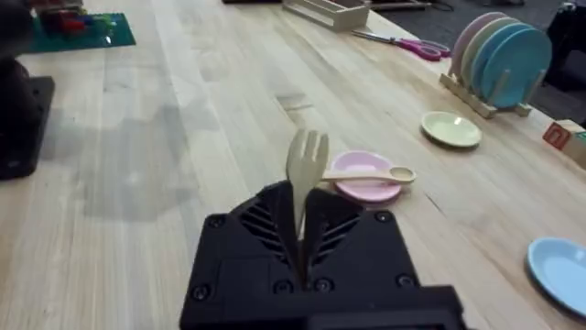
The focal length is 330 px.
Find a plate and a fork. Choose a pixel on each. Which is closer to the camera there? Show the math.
Plate: pixel (449, 127), depth ≈ 46.9 cm
Fork: pixel (306, 166), depth ≈ 19.5 cm
Comparison: 19.5 < 46.9
Closer: fork
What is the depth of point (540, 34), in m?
0.466
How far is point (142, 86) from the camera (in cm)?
48.1
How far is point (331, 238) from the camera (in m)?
0.153
